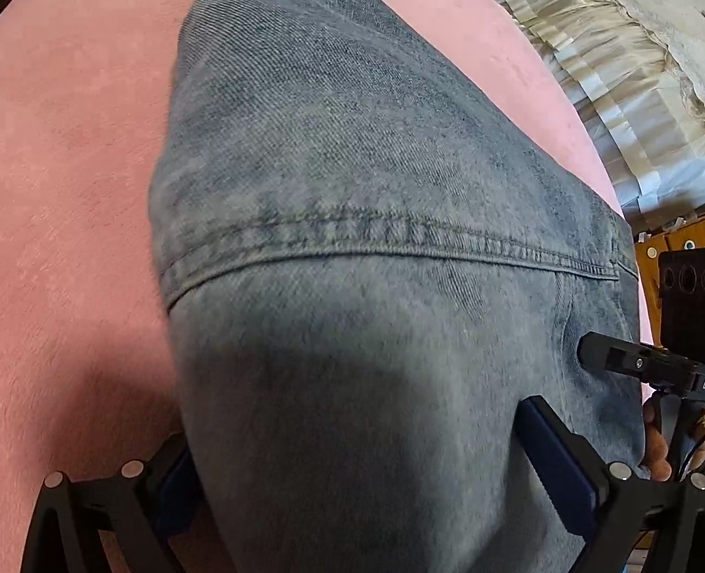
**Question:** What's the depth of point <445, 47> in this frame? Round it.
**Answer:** 21cm.

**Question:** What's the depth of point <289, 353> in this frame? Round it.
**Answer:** 6cm.

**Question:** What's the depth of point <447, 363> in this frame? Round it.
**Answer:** 8cm.

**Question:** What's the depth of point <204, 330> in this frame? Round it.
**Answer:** 6cm.

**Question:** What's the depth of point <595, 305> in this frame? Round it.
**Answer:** 16cm.

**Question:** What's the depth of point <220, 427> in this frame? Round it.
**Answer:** 6cm.

